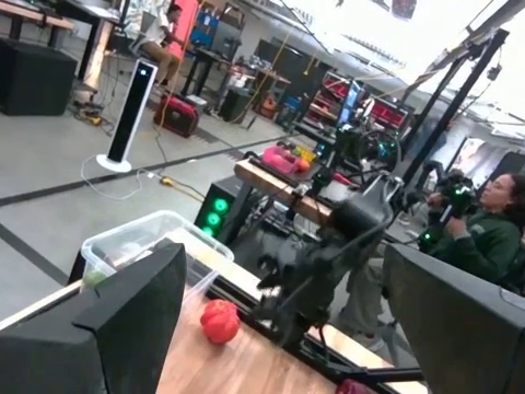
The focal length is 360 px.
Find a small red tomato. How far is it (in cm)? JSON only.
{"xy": [222, 326], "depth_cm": 68.2}
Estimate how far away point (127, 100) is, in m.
2.893
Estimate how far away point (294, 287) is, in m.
0.550
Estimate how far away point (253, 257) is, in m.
2.518
